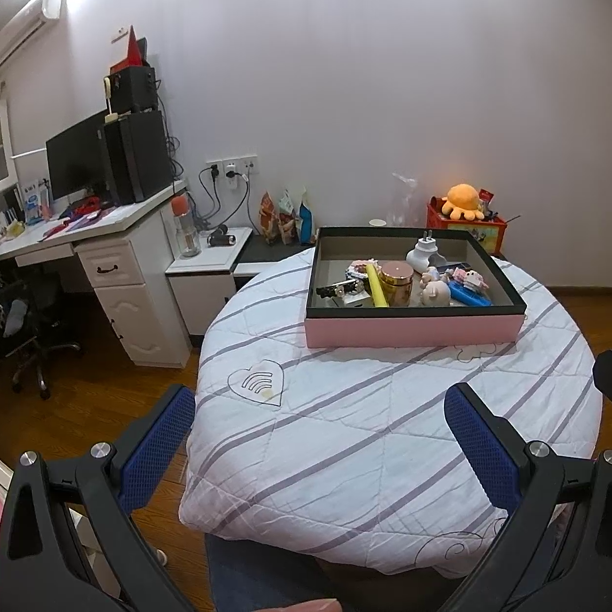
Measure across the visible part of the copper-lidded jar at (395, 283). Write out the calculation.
True span ~ 4.2 cm
Edges: (381, 283), (412, 283)
Span in pixels = 412 - 381 = 31 px
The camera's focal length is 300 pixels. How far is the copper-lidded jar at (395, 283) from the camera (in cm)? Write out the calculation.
Distance = focal length * true span / span in pixels = 300 * 4.2 / 31 = 40.6 cm
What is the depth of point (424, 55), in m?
0.918
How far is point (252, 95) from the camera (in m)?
1.070
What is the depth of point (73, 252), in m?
0.898
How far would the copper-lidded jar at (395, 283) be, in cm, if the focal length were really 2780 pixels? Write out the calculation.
Distance = focal length * true span / span in pixels = 2780 * 4.2 / 31 = 376.6 cm
